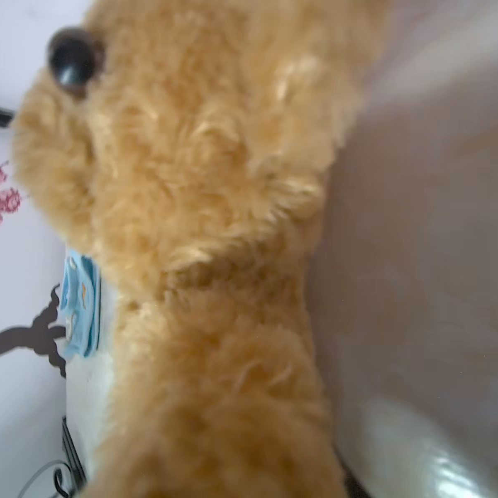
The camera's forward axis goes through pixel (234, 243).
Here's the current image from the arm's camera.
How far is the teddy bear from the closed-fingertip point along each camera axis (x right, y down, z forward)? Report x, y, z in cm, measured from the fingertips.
(-1.0, -8.2, -1.7)
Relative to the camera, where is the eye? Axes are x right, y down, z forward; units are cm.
(-4.4, -5.0, 8.2)
